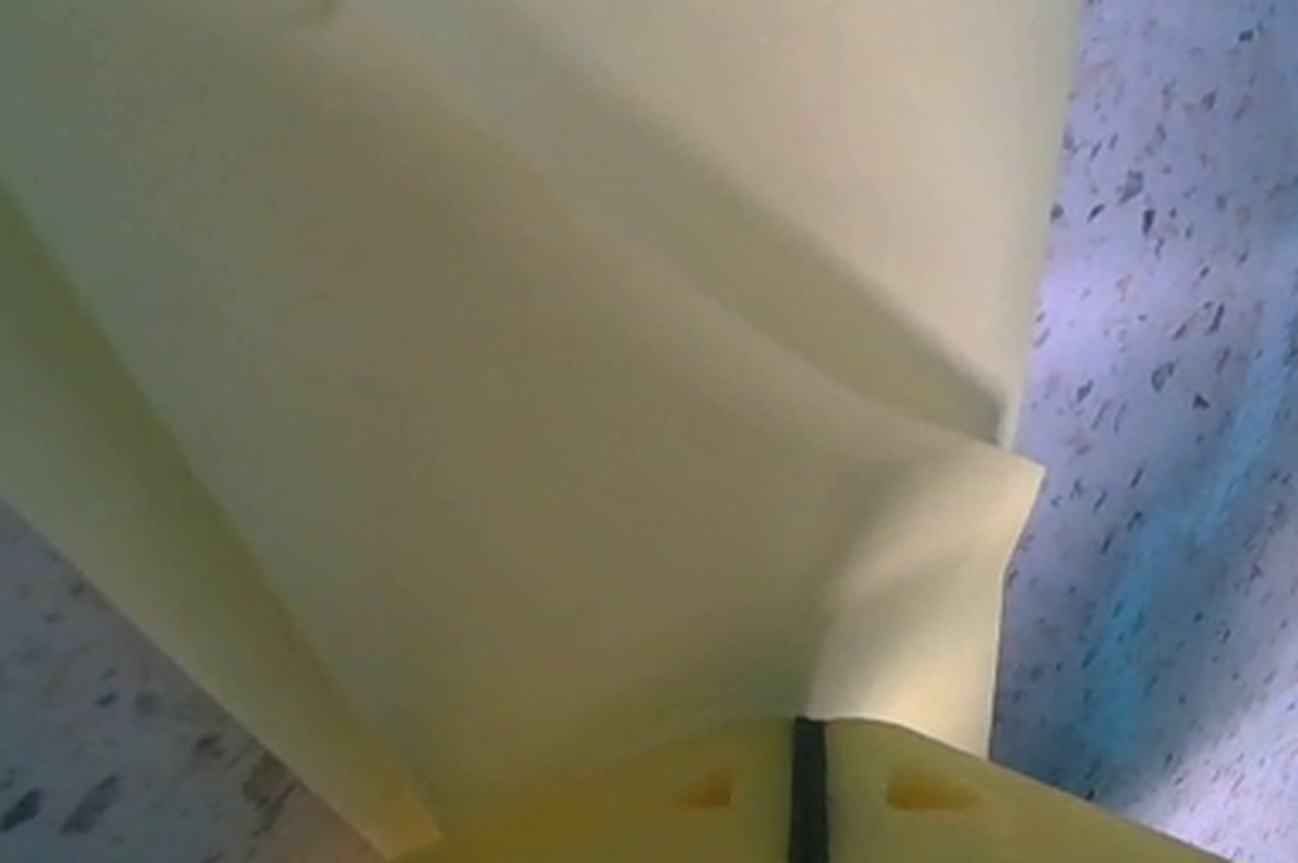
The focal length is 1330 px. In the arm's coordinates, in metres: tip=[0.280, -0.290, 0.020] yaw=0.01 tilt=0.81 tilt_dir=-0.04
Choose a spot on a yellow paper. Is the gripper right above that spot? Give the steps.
Yellow paper: at (490, 168)
Where the gripper would land: (719, 716)
Gap right in the picture ~ -0.015 m
Gap up in the picture ~ 0.049 m
Picture right, in the arm's axes = (cos(yaw), sin(yaw)) = (cos(0.01), sin(0.01)) = (1.000, 0.010)
Picture up, in the arm's axes = (-sin(yaw), cos(yaw)) = (-0.010, 1.000)
Move = gap right * picture right + gap up * picture up = -0.015 * (1.000, 0.010) + 0.049 * (-0.010, 1.000) = (-0.015, 0.049) m
Goal = tip + move = (0.280, -0.290) + (-0.015, 0.049) = (0.265, -0.241) m
Length of the move = sqrt((-0.015)**2 + 0.049**2) = 0.051 m
Lined up (within 0.02 m)? 0.051 >= 0.02, so no
